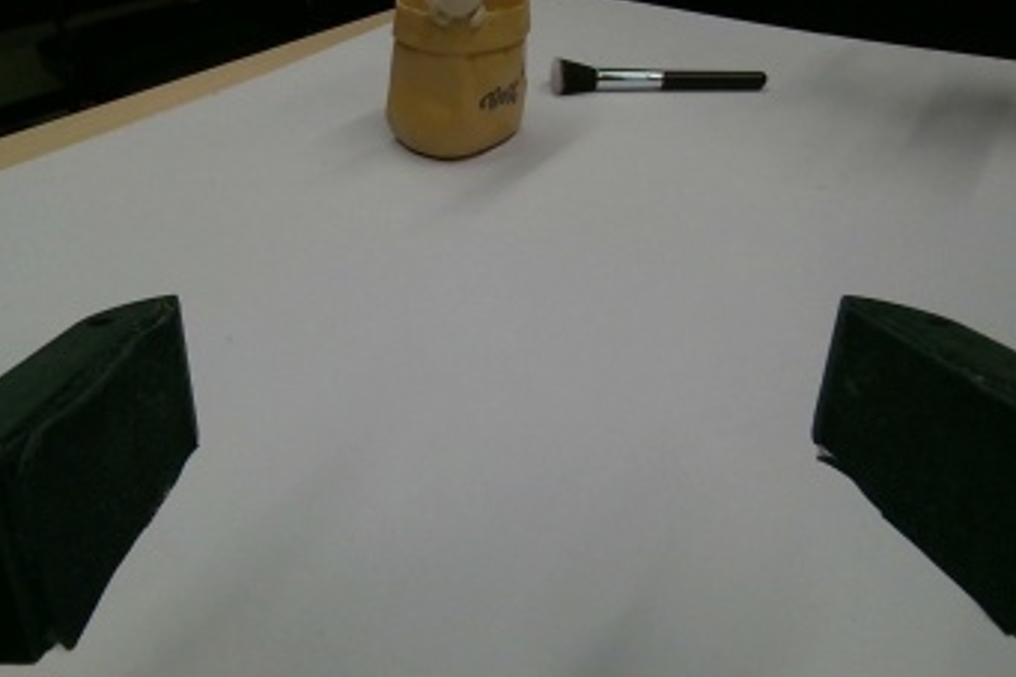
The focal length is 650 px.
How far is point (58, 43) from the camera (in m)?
1.206
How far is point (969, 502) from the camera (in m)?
0.073
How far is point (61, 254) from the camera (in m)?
0.303
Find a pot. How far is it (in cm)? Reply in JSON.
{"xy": [460, 70], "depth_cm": 34.3}
